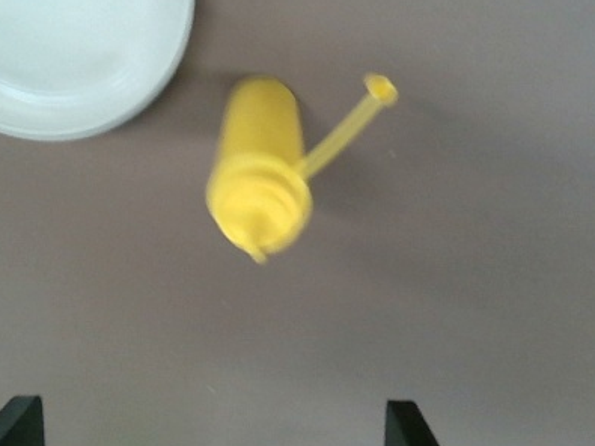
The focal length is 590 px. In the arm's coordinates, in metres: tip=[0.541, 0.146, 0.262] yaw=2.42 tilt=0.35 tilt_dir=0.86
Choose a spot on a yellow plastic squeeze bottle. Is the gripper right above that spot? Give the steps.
Yellow plastic squeeze bottle: pixel (259, 195)
Going straight down, the gripper lands at: (230, 211)
Error right in the picture ≈ 0.013 m
Error up in the picture ≈ 0.009 m
Picture right, in the arm's axes = (cos(yaw), sin(yaw)) = (cos(2.42), sin(2.42)) = (-0.751, 0.661)
Picture up, in the arm's axes = (-sin(yaw), cos(yaw)) = (-0.661, -0.751)
Move = error right * picture right + error up * picture up = 0.013 * (-0.751, 0.661) + 0.009 * (-0.661, -0.751) = (-0.016, 0.002) m
Target = tip + move = (0.541, 0.146) + (-0.016, 0.002) = (0.525, 0.148) m
Length of the move = sqrt((-0.016)^2 + 0.002^2) = 0.016 m
Lined up (within 0.02 m)? 0.016 < 0.02, so yes
